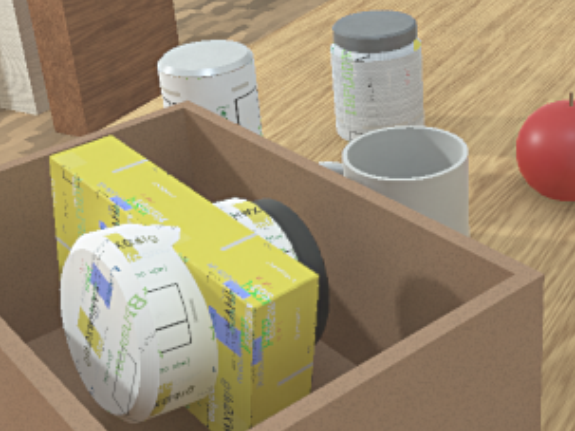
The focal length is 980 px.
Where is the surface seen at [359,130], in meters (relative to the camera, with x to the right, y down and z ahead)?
(0.061, -0.072, 0.824)

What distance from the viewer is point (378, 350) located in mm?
549

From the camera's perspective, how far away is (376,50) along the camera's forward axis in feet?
2.582

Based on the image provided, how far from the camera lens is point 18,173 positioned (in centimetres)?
58.4

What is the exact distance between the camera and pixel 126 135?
0.619 meters

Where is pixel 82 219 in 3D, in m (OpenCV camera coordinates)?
(-0.103, 0.001, 0.503)

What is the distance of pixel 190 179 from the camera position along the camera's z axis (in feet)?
2.168

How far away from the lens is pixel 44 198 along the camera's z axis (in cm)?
60.0

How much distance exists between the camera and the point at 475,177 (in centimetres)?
77.1

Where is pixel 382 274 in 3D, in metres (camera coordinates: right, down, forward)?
(0.050, 0.031, 0.518)

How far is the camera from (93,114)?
2.674m

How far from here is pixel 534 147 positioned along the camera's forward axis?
2.277ft
